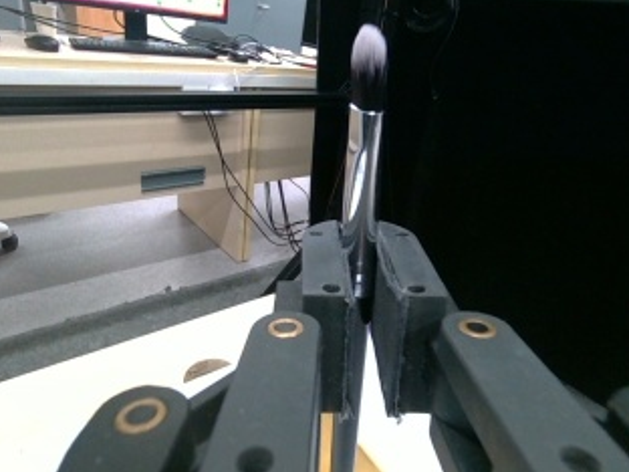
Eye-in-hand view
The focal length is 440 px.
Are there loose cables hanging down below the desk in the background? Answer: Yes, several dark cables.
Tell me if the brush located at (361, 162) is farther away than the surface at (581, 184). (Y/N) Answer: N
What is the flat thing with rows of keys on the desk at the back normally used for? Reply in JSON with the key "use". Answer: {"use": "typing on a computer"}
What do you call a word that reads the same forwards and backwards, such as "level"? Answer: A word that reads the same in both directions is called a palindrome.
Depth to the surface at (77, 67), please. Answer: 110.6 cm
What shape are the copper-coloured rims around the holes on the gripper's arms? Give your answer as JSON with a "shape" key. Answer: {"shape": "ring"}
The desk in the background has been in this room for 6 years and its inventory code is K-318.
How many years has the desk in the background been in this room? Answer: The desk has been in this room for 6 years.
